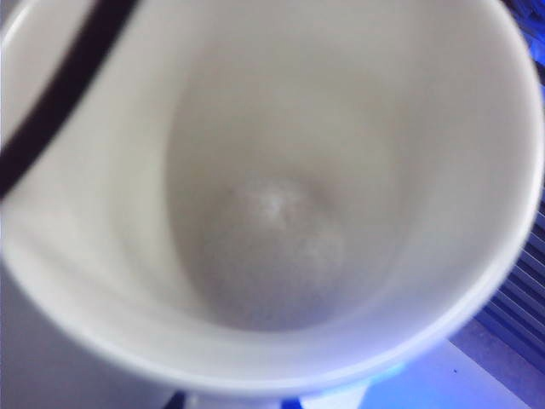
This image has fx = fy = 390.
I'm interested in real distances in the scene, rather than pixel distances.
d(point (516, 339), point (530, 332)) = 2.3 inches.
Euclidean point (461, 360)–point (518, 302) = 8.0 inches.
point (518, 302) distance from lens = 38.0 inches.
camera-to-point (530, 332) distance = 38.6 inches.
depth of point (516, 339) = 40.4 inches.
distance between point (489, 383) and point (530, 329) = 6.8 inches.
